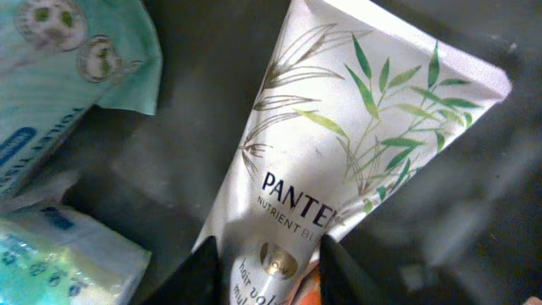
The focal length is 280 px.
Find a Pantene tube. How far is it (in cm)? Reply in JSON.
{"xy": [340, 145], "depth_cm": 9.4}
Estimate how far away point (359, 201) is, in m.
0.10
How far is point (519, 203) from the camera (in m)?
0.11
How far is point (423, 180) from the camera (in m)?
0.11
